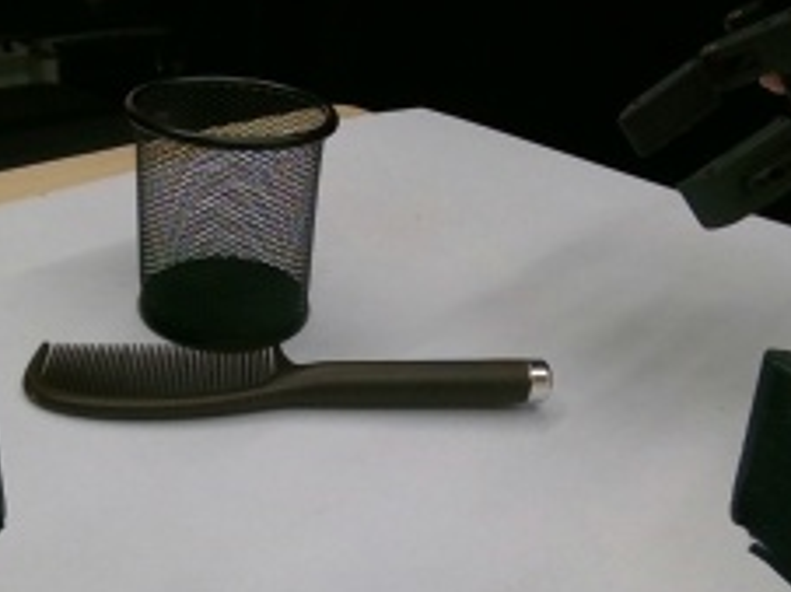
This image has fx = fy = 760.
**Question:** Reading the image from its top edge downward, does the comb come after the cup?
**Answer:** Yes

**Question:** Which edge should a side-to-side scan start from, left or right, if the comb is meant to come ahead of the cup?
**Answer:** Left

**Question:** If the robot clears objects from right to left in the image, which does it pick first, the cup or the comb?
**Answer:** The cup

